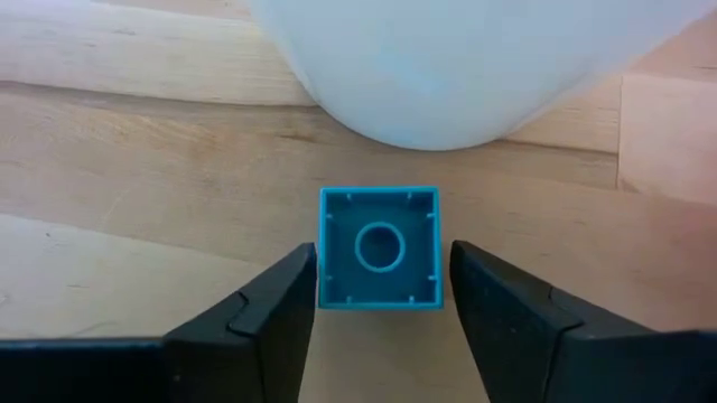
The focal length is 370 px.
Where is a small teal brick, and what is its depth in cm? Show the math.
Pixel: (381, 246)
Endpoints: (317, 247), (441, 247)
Apparent size = 441 - 317 = 124 px
Actual size ≈ 3.1 cm
Depth = focal length × actual size / apparent size = 370 × 3.1 / 124 = 9.2 cm
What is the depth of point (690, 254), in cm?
11.3
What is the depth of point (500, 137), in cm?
12.2
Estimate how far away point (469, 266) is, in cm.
9.1
